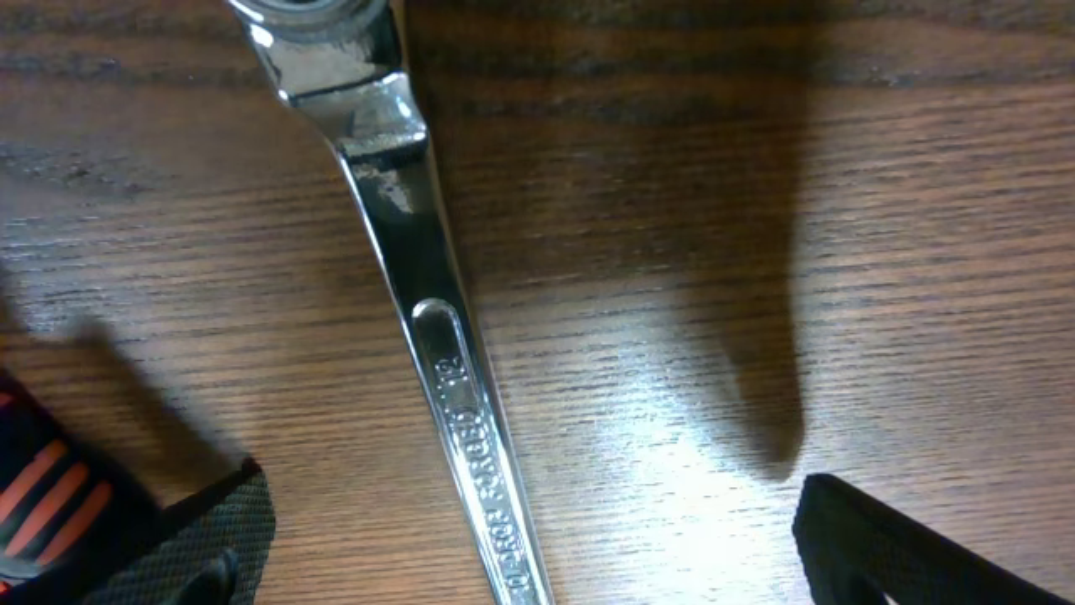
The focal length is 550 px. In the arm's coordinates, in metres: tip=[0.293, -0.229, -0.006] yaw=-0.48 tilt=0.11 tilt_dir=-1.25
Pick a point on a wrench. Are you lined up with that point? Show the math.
Wrench: at (440, 352)
Spot straight below the gripper: (530, 483)
Offset right in the picture ≈ -0.014 m
Offset up in the picture ≈ 0.031 m
Picture right, in the arm's axes = (cos(yaw), sin(yaw)) = (cos(-0.48), sin(-0.48)) = (0.887, -0.462)
Picture up, in the arm's axes = (-sin(yaw), cos(yaw)) = (0.462, 0.887)
Move = offset right × picture right + offset up × picture up = -0.014 × (0.887, -0.462) + 0.031 × (0.462, 0.887) = (0.002, 0.034) m
Target = tip + move = (0.293, -0.229) + (0.002, 0.034) = (0.295, -0.195) m
Length of the move = √(0.002² + 0.034²) = 0.034 m
Lined up (within 0.02 m)? 0.034 ≥ 0.02, so no
